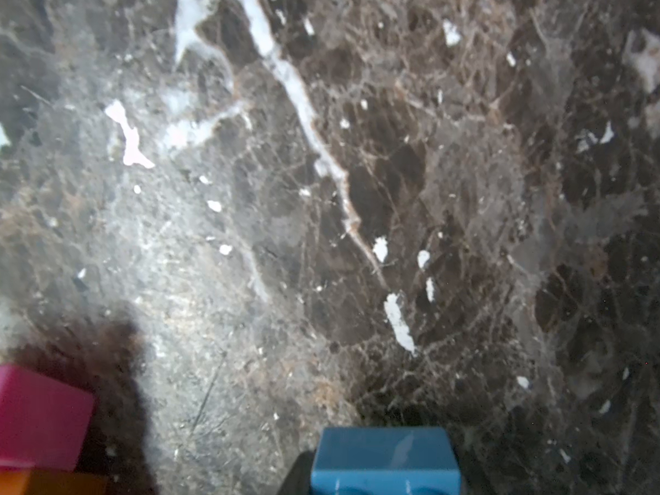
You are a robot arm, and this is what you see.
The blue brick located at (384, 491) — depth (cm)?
7.6 cm
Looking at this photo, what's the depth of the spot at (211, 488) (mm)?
124 mm
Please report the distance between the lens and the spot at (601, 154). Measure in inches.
4.0 in
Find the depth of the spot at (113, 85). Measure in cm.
11.3 cm
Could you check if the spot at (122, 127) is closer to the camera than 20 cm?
Yes
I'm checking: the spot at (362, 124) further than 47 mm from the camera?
Yes
